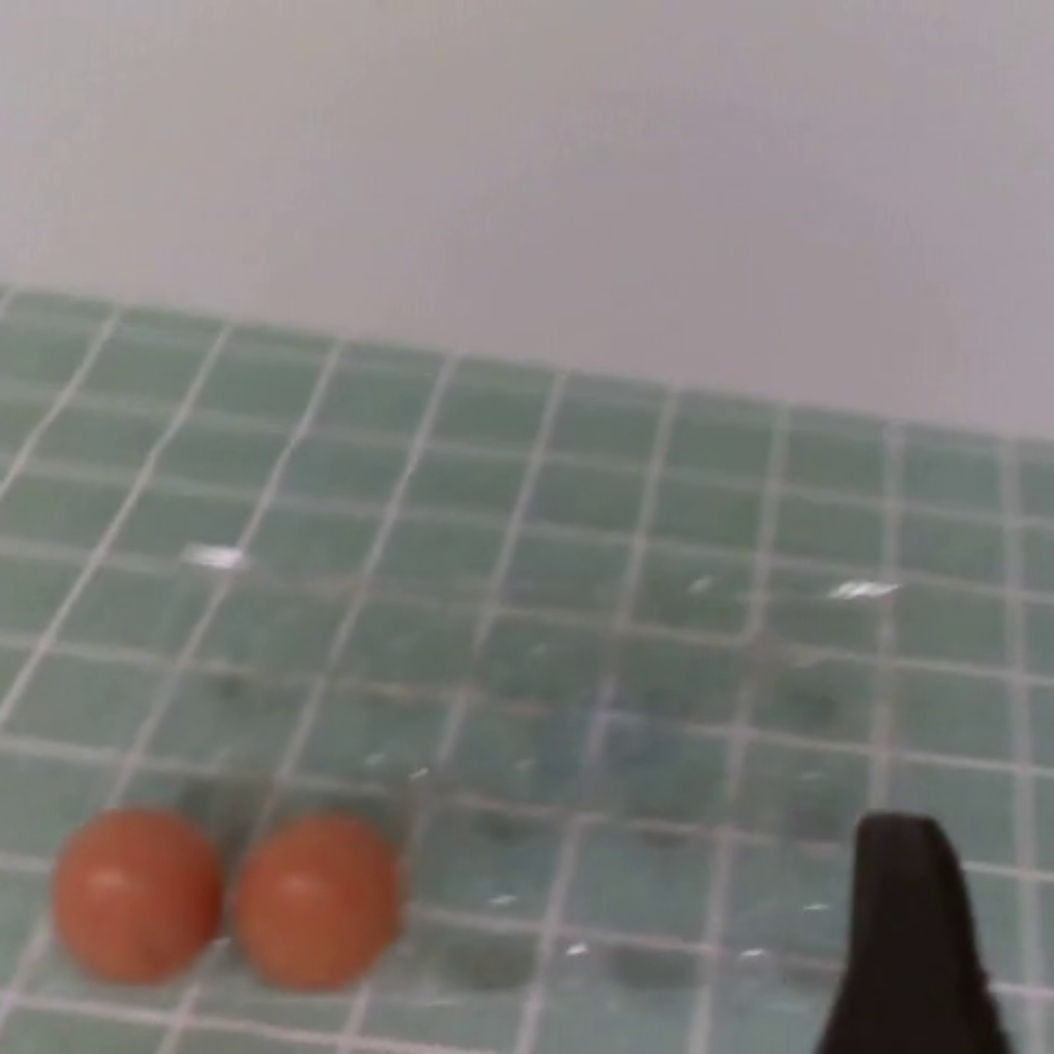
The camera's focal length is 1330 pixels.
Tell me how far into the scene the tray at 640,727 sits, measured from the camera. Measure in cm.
43.3
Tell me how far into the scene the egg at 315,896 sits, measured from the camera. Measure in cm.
35.0
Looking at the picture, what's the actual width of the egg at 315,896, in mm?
44
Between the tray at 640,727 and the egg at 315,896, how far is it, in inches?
4.8
